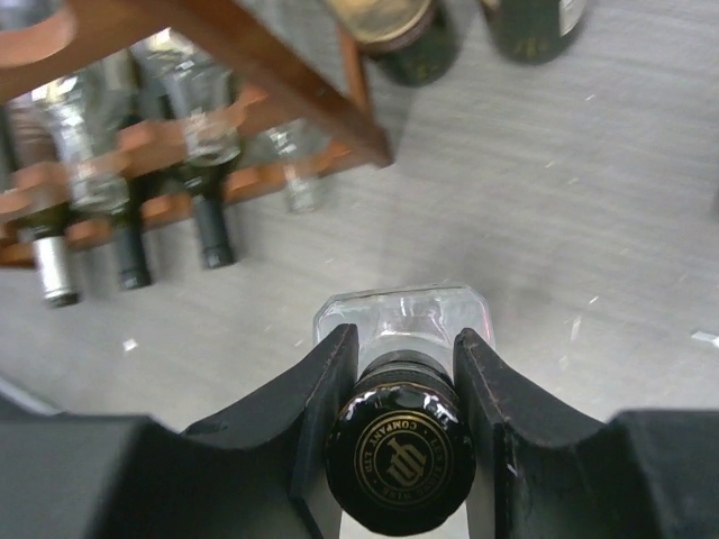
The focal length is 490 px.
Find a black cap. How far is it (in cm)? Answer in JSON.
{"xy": [400, 455], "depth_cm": 9.1}
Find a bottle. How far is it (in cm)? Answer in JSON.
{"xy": [533, 25], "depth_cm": 31.9}
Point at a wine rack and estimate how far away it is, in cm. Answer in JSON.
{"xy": [3, 62], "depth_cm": 20.7}
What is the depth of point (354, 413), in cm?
9.2
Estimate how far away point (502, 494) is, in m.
0.07
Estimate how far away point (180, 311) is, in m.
0.48
